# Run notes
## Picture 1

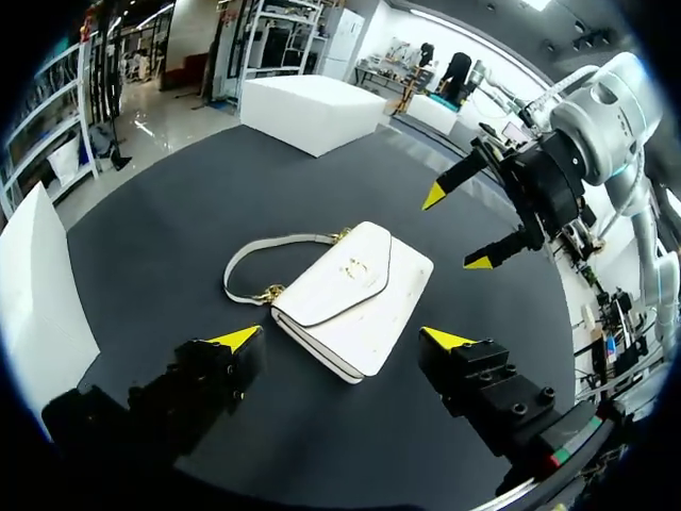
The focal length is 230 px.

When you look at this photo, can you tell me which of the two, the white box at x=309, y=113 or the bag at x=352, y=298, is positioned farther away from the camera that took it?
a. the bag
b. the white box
b
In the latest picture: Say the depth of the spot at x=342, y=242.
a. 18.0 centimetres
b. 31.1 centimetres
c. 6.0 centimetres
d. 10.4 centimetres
b
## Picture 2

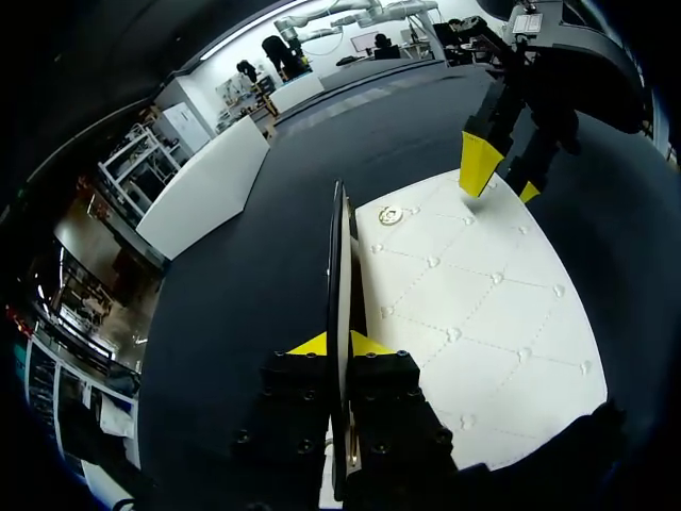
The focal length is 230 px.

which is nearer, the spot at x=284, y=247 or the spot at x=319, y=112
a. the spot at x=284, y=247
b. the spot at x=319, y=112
a
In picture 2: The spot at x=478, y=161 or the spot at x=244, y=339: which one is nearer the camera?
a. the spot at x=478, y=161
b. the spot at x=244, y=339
a
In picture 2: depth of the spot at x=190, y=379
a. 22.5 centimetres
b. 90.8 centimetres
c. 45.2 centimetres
a
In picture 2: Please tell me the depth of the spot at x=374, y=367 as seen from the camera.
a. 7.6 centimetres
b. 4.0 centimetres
a
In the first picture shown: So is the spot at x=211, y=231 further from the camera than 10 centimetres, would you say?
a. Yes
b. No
a
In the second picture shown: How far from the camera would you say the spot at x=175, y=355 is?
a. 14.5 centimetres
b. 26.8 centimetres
b
